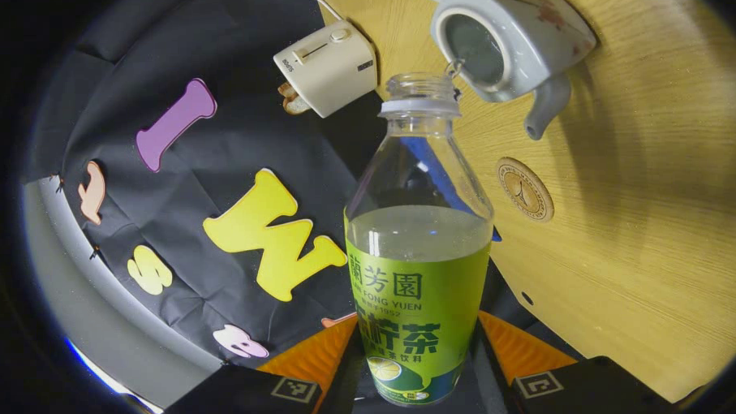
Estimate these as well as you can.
### Depth estimate for point (599,261), please. Roughly is fine. Say it as you would aloud.
eight inches

### What's the camera-distance offset of point (329,219) beyond the teapot located at (505,41)? Roughly is fine. Say it as you would aloud.
twenty-three inches

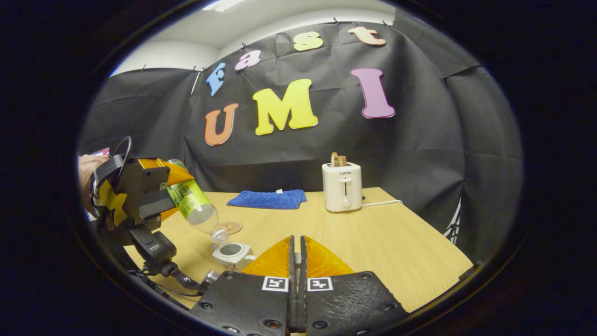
### Depth estimate for the toaster located at (343,186), please. Roughly is fine. Say it as you would aloud.
nineteen inches

### What's the camera-distance offset of the blue cloth located at (268,198) beyond point (365,218)? Roughly is fine. Say it as you would aloud.
eleven inches

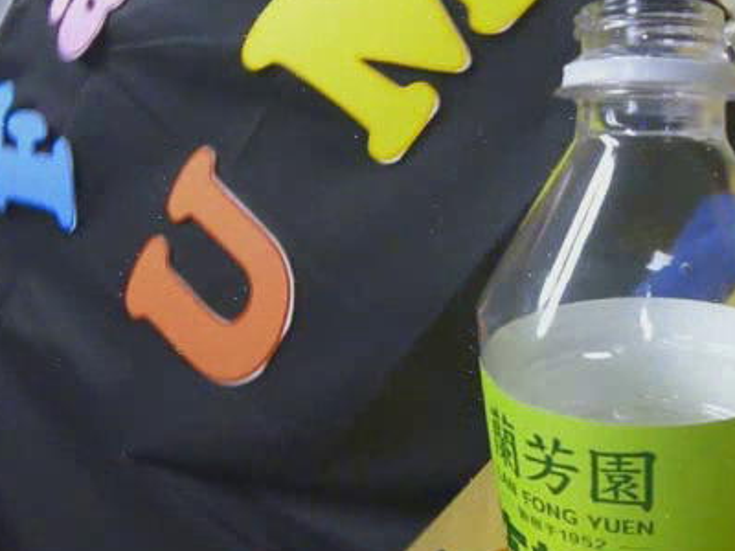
### Depth estimate for point (570,351), please. Roughly is fine. Say it as you would aloud.
three inches

